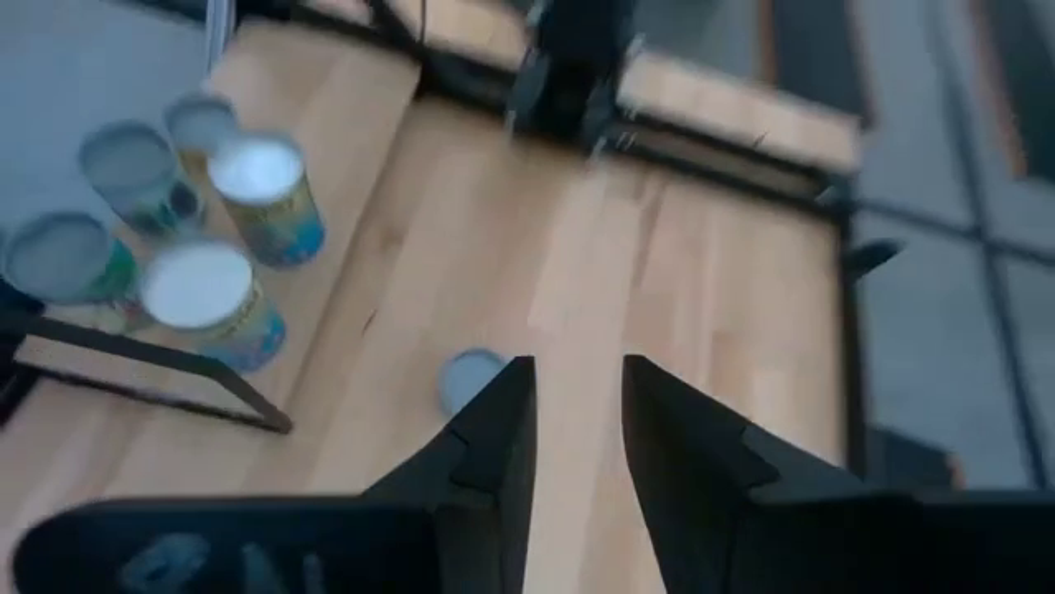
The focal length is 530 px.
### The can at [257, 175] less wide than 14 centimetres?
Yes.

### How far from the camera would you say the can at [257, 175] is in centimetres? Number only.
39.3

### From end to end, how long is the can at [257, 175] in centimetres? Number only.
11.2

